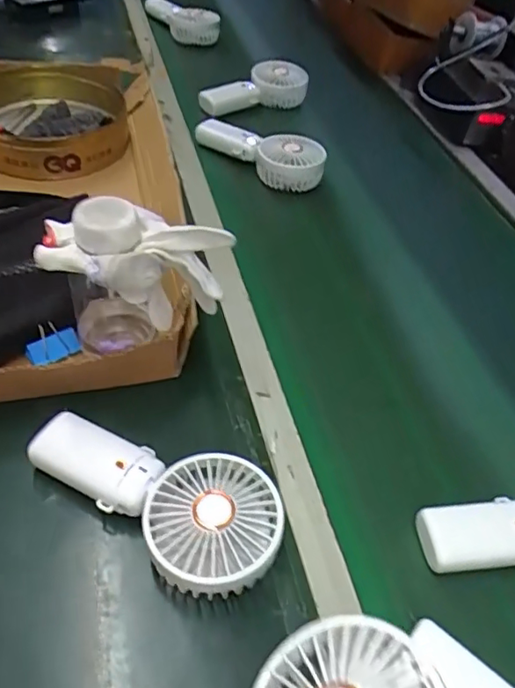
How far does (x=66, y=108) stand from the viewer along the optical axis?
65.0cm

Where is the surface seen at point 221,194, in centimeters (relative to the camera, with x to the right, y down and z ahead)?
(-4.9, -20.5, 75.8)

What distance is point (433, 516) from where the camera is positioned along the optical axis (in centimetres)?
40.3

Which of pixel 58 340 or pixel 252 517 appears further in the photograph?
pixel 58 340

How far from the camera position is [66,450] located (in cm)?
38.4

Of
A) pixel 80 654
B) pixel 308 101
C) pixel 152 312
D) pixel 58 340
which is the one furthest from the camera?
pixel 308 101

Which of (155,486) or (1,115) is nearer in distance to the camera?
(155,486)

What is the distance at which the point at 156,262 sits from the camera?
0.373 metres

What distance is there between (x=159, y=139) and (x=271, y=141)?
0.481 feet

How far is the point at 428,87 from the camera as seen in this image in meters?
0.883

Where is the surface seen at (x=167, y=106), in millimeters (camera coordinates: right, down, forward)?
(-130, -341, 792)

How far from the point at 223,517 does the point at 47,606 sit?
0.122 m

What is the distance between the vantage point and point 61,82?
711 mm

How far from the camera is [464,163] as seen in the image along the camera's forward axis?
0.842 metres

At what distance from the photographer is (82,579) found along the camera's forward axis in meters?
0.355

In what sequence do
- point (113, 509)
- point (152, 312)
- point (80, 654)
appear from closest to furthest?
1. point (80, 654)
2. point (113, 509)
3. point (152, 312)

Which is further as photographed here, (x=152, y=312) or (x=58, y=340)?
(x=58, y=340)

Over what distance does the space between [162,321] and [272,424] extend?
126 millimetres

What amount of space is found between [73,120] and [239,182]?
0.221m

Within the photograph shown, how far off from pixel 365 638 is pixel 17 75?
0.699 metres

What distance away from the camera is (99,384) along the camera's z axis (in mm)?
439

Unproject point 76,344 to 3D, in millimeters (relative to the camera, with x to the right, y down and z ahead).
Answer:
(-154, 0, 468)

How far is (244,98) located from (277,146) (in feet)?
0.558
